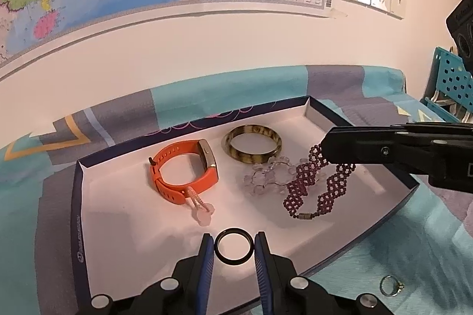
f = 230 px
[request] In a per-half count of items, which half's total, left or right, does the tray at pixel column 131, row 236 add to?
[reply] left
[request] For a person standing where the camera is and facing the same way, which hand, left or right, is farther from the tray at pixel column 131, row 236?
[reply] right
